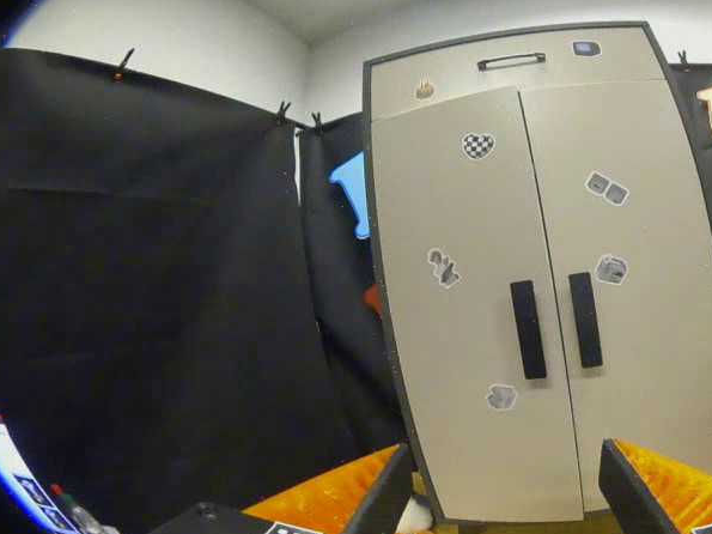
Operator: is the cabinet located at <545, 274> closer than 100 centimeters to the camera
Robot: Yes
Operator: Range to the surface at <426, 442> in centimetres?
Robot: 56.0 centimeters
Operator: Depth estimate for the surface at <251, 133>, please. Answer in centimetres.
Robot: 116.0 centimeters
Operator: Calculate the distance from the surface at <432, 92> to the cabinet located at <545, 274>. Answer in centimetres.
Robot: 38.2 centimeters
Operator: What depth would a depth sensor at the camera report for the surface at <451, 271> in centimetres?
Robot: 51.9 centimeters
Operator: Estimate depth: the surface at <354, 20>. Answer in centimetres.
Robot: 173.4 centimeters
